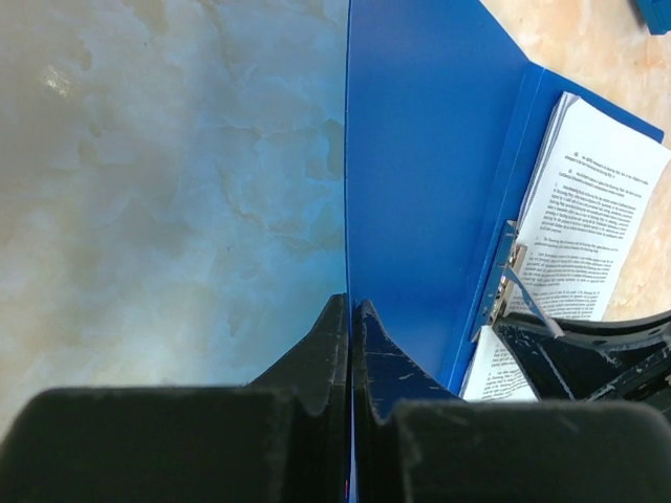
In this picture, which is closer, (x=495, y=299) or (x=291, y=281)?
(x=291, y=281)

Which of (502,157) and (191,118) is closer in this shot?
(191,118)

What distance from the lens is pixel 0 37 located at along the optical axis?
142 millimetres

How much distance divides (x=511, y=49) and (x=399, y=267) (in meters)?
0.153

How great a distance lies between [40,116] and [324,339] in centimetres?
12.6

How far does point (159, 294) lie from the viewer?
0.198 m

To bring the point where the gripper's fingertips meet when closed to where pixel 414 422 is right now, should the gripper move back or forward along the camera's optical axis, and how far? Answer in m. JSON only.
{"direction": "back", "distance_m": 0.116}

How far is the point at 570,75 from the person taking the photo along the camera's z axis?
31.8 cm

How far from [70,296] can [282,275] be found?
0.306 ft

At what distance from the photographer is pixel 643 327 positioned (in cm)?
29.1

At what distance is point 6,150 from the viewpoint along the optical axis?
152 mm

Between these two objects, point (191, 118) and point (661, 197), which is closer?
point (191, 118)

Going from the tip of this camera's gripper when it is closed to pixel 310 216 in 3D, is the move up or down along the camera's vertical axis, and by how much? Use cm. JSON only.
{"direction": "up", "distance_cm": 3.7}

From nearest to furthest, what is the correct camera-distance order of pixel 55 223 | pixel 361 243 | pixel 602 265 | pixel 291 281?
pixel 55 223 < pixel 291 281 < pixel 361 243 < pixel 602 265

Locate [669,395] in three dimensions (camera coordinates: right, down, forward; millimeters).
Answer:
(195, 84, 255)

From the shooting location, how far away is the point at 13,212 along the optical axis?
0.520ft

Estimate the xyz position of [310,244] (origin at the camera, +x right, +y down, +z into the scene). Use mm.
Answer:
(-13, -4, 236)

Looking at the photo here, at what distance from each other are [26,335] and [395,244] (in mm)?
193

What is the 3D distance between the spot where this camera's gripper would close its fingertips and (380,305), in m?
0.142

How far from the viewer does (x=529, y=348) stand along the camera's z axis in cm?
32.9

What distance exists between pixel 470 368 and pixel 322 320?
0.906ft

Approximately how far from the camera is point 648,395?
10.41 inches

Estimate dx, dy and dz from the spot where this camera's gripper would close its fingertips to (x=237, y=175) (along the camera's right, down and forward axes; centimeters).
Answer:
(-4.8, -5.3, 5.1)

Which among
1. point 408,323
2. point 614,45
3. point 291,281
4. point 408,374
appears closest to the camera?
point 408,374

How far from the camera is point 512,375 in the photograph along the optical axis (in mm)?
398

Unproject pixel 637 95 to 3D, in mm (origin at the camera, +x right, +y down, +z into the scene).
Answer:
(264, -136, 383)

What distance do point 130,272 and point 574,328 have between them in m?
0.295
